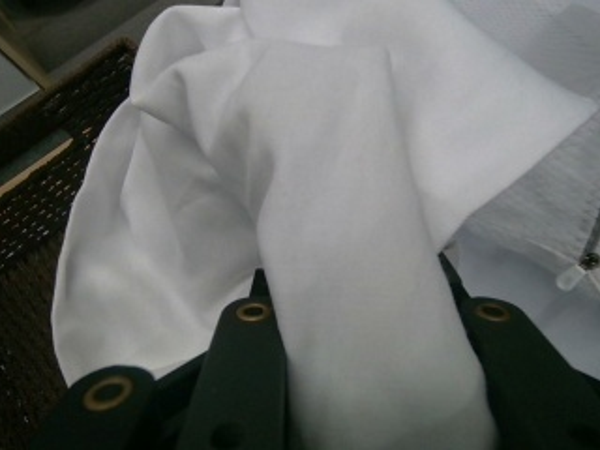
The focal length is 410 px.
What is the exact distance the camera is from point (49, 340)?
1.166ft

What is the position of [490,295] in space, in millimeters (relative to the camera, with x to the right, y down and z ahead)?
(148, 54, 311)

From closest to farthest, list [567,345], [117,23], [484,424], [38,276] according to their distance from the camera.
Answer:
1. [484,424]
2. [567,345]
3. [38,276]
4. [117,23]

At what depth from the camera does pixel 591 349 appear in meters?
0.284

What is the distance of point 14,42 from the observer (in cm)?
128.2

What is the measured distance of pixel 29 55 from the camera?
1.343 m

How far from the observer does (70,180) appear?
37.4 cm

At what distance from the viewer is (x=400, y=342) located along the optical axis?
68 mm

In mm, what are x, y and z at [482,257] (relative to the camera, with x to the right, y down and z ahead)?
(146, 26, 322)

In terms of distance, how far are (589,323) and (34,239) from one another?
0.477 meters

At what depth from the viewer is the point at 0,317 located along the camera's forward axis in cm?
37.2

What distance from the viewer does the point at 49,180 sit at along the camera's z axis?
361 millimetres

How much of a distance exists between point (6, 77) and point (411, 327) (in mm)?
1508

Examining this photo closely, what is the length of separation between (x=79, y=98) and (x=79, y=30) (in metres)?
1.420

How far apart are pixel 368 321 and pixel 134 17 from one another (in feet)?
5.507

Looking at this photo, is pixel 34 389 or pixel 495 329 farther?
pixel 34 389

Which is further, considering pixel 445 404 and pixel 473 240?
pixel 473 240

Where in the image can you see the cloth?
(351, 244)
